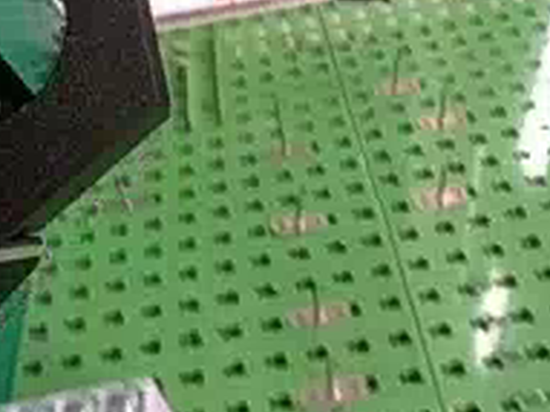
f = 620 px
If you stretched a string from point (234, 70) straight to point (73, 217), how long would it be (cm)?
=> Best guess: 40.0 centimeters.
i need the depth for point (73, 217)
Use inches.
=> Approximately 37.1 inches.
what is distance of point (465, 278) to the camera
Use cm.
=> Roughly 78.1 centimeters from the viewpoint.
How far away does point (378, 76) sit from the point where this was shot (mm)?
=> Estimated at 1064 millimeters.
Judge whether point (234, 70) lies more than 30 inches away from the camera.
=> Yes.
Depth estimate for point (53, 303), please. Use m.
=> Depth: 0.845 meters.
